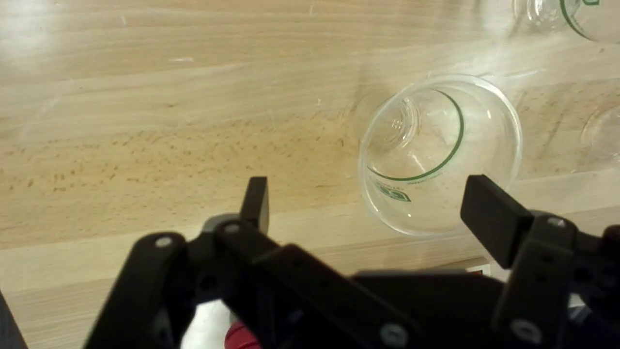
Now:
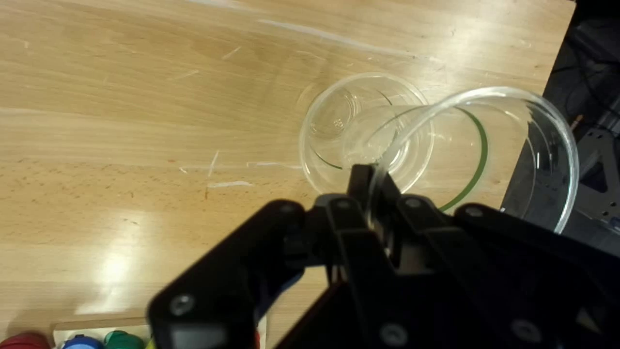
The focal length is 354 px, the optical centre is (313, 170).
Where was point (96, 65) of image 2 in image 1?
out of view
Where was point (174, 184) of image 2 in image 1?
[384, 123]
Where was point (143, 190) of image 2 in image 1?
[353, 136]
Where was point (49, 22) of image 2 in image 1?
out of view
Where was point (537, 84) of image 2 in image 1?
out of view
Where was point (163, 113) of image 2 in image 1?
[370, 38]
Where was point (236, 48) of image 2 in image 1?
out of view
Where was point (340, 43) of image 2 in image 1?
out of view
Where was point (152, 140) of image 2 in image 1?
[360, 74]
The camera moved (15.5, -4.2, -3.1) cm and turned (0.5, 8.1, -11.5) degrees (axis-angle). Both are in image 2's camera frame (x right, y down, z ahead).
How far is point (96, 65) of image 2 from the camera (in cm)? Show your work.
In image 1: out of view, so can't triangulate
Depth by eye: about 28.6 cm
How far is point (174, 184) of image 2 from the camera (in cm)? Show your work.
In image 1: (384, 123)
Lens distortion: small
Without the rotation = (384, 123) rotated by (-0.5, -8.1, 11.5) degrees = (341, 137)
Disparity in x = 341 - 174 = 167 px
Pixels from centre = 341 - 313 = 28 px
Depth = (focal length * move right - pixels from centre * move ahead) / disparity = (354 * 15.5 - 28 * (-3.1)) / 167 = (5487 - (-86.8)) / 167 = 5573.8 / 167 = 33.4 cm
